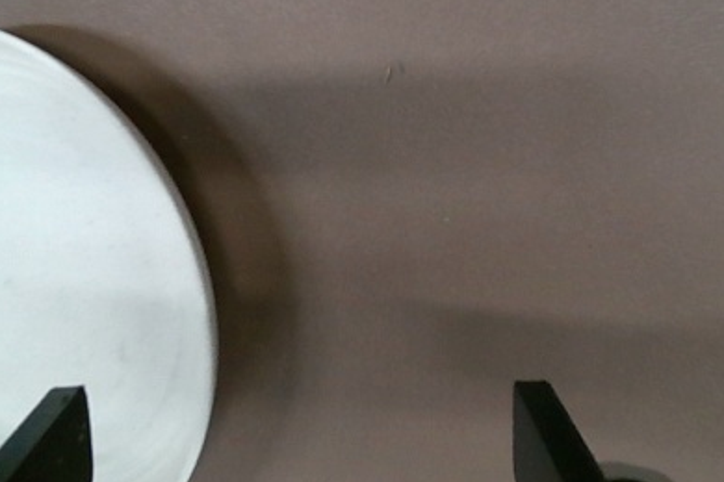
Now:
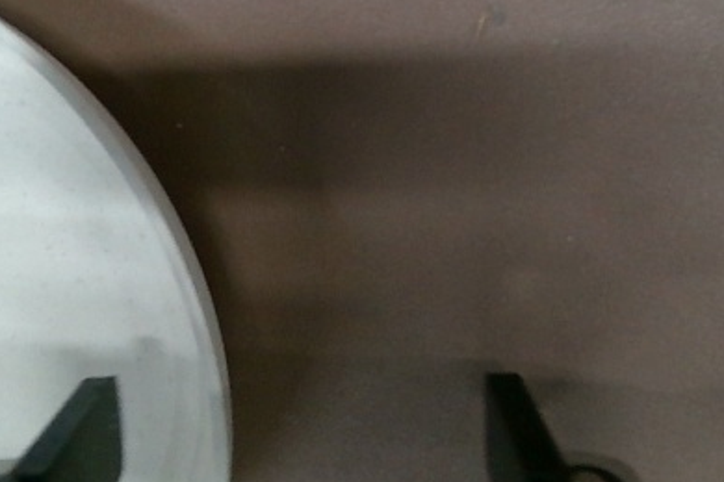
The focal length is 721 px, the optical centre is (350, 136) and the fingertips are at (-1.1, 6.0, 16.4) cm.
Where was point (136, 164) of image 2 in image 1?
[155, 163]
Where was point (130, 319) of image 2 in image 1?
[148, 275]
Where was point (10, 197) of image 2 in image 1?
[62, 186]
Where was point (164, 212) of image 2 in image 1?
[174, 198]
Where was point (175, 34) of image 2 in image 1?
[182, 71]
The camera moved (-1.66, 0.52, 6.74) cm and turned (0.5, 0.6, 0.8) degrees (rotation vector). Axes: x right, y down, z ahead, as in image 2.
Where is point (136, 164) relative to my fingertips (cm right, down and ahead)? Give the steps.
In image 1: (155, 163)
Lens distortion: small
With the camera's turn undone = (155, 163) rotated by (-0.5, -0.6, -0.8) degrees = (147, 172)
Disparity in x = 147 - 136 = 11 px
Pixels from centre = 147 - 350 = -203 px
Depth = (focal length * move right - pixels from centre * move ahead) / disparity = (721 * (-1.66) - (-203) * 6.74) / 11 = (-1196.86 - (-1368.22)) / 11 = 171.36 / 11 = 15.6 cm
Right of the camera = (x - centre x) * depth / focal length = (136 - 350) * 15.6 / 721 = -4.6 cm
Down from the camera = (y - centre y) * depth / focal length = (164 - 136) * 15.6 / 721 = 0.6 cm
From the fingertips = (right, down, depth) - fingertips = (-4.6, 0.6, 15.6) - (-1.1, 6.0, 16.4) = (-3.5, -5.4, -0.8) cm
Between the fingers? no
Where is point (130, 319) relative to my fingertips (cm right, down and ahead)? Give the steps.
In image 1: (148, 275)
Lens distortion: small
With the camera's turn undone = (148, 275) rotated by (-0.5, -0.6, -0.8) degrees = (141, 285)
Disparity in y = 285 - 319 = -34 px
Pixels from centre = 285 - 136 = 149 px
Depth = (focal length * move down - pixels from centre * move ahead) / disparity = (721 * 0.52 - 149 * 6.74) / (-34) = (374.92 - 1004.26) / (-34) = -629.34 / (-34) = 18.5 cm
Right of the camera = (x - centre x) * depth / focal length = (130 - 350) * 18.5 / 721 = -5.6 cm
Down from the camera = (y - centre y) * depth / focal length = (319 - 136) * 18.5 / 721 = 4.7 cm
From the fingertips = (right, down, depth) - fingertips = (-5.6, 4.7, 18.5) - (-1.1, 6.0, 16.4) = (-4.5, -1.3, 2.1) cm
Between the fingers? no
